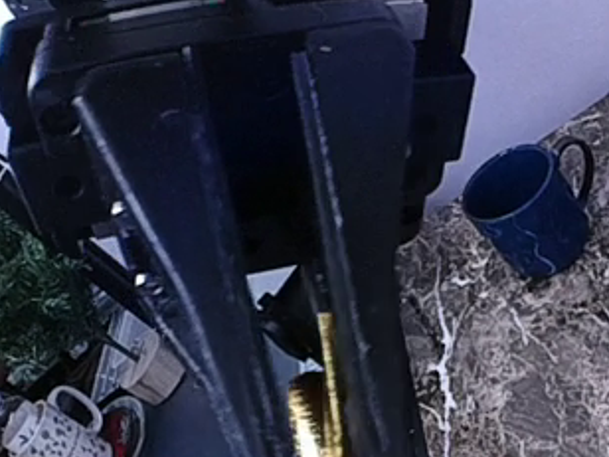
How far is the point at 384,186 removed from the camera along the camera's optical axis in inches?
4.19

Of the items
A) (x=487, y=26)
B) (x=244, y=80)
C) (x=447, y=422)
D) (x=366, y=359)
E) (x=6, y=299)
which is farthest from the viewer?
(x=6, y=299)

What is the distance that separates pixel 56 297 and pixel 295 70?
715mm

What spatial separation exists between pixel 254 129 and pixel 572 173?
1.877ft

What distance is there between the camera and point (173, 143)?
10.6 cm

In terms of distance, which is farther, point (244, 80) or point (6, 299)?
point (6, 299)

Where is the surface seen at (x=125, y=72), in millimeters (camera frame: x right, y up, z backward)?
(-30, 27, -110)

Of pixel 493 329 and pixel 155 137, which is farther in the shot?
pixel 493 329

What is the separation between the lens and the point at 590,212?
1.889 ft

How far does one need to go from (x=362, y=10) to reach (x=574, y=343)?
1.450ft

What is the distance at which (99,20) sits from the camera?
122mm

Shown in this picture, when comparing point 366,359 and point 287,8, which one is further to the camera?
point 287,8

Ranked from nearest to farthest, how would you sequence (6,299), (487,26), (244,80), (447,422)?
(244,80), (447,422), (487,26), (6,299)

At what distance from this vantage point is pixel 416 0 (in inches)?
5.43

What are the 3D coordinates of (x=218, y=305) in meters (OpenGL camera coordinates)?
(-0.013, -0.012, -0.102)

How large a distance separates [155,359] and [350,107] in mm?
819

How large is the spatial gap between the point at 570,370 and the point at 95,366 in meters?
0.92

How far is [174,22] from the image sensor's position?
11.9 cm

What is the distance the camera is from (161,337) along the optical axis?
87.9cm

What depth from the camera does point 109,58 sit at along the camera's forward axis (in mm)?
112

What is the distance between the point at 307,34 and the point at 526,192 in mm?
506

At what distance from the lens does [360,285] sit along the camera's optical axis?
0.10 meters

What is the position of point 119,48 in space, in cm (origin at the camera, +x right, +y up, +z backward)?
(-3.2, 3.2, -11.4)
